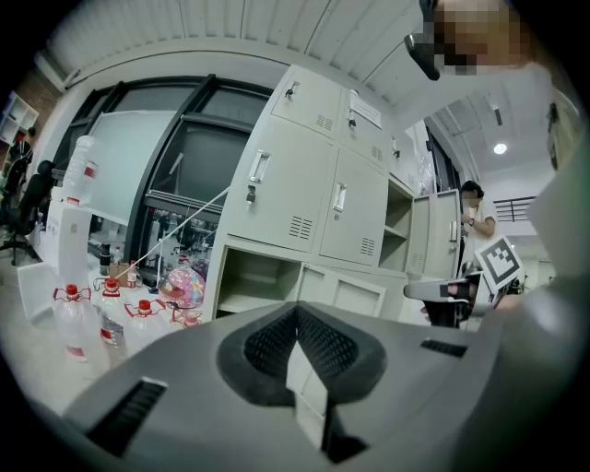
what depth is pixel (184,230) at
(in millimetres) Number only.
1155

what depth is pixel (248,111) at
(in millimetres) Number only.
1218

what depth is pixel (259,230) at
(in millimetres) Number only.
394

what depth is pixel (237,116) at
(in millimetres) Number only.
1185

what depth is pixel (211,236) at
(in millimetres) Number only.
1219

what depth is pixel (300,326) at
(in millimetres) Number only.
98

